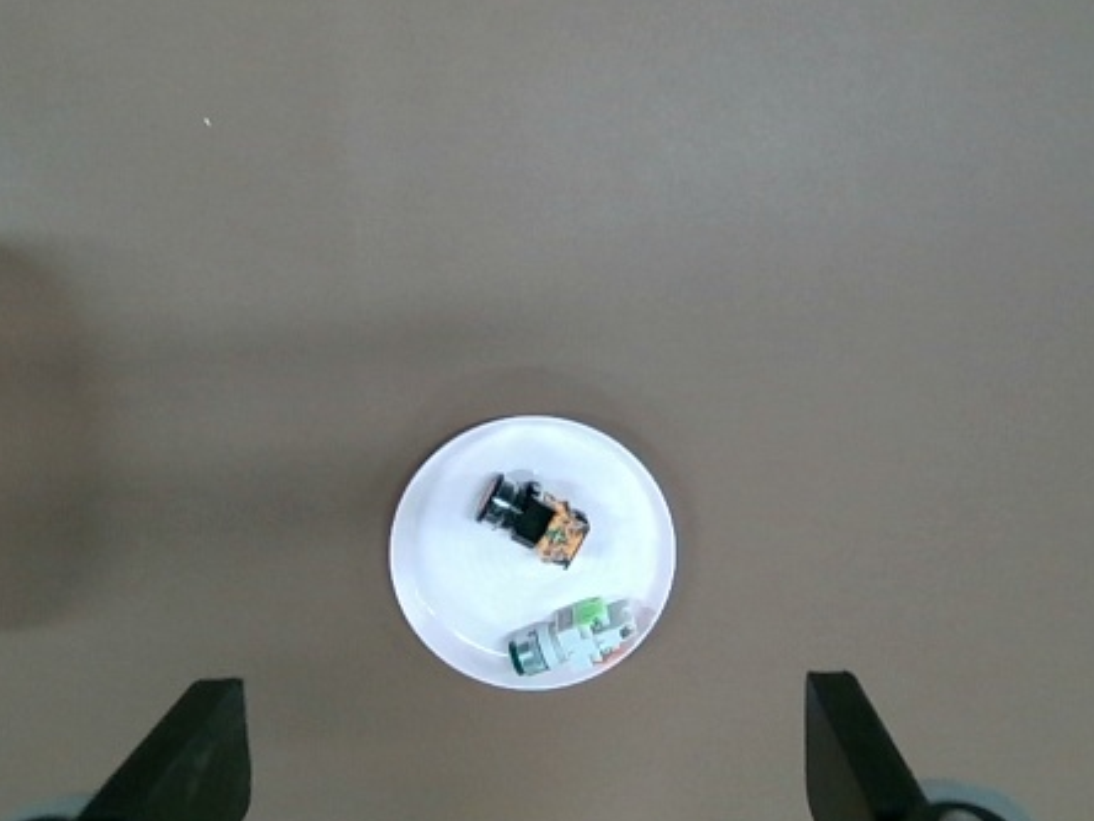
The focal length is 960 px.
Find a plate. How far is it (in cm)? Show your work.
Location: (465, 578)
Endpoints: (392, 553), (674, 553)
Span in pixels = 674 − 392 = 282 px
True span ≈ 18.5 cm
Depth = focal length × true span / span in pixels = 960 × 18.5 / 282 = 63.0 cm
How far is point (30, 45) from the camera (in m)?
0.577
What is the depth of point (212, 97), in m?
0.586
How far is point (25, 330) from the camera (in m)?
0.600
